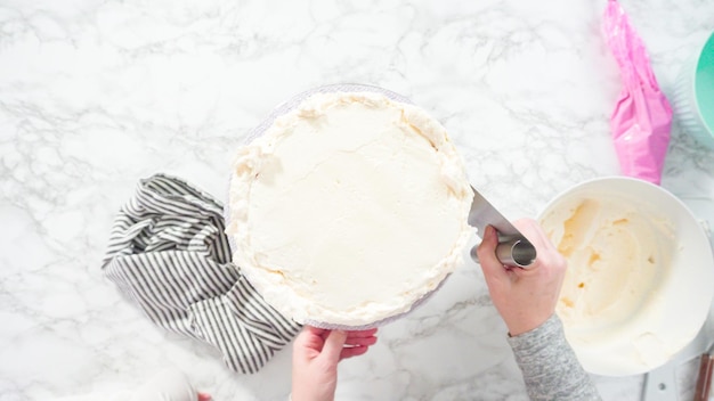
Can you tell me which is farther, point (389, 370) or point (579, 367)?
point (389, 370)

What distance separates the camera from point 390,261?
58 centimetres

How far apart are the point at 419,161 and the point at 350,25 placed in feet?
1.22

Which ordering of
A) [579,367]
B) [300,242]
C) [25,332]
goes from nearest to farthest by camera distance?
[300,242], [579,367], [25,332]

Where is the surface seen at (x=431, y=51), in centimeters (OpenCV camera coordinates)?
(12, -24, 86)

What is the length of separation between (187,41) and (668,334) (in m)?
0.88

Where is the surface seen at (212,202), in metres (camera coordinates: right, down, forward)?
(-0.22, 0.00, 0.83)

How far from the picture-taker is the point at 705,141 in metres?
0.84

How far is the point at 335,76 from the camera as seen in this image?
2.82 ft

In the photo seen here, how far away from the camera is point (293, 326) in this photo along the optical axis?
812 millimetres

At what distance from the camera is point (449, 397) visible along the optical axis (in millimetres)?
869

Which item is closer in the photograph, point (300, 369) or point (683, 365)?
point (300, 369)

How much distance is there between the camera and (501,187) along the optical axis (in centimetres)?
86

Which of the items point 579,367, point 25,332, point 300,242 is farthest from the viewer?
point 25,332

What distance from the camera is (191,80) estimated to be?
86 cm

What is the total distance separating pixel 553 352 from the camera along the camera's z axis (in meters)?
0.70

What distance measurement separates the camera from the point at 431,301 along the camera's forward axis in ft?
2.80

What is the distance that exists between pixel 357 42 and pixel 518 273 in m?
0.44

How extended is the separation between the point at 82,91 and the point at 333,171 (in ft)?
1.71

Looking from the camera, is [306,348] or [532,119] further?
[532,119]

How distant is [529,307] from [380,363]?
11.0 inches

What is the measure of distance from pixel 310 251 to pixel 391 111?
18cm

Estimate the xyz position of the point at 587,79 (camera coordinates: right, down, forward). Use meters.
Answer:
(0.38, -0.20, 0.88)
